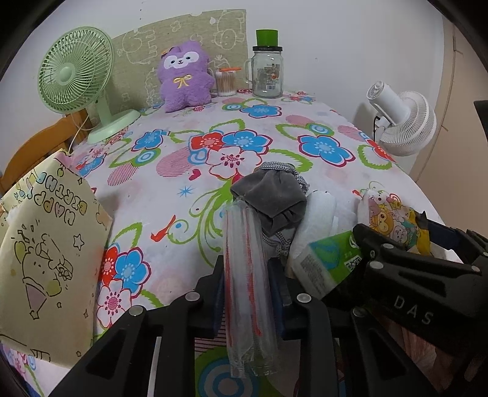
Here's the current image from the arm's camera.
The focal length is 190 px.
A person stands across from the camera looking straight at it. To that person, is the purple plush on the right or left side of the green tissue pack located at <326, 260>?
right
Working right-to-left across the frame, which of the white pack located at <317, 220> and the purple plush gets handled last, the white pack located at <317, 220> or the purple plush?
the purple plush
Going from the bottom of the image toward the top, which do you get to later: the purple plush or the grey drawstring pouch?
the purple plush
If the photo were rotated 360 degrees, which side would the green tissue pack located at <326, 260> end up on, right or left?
right
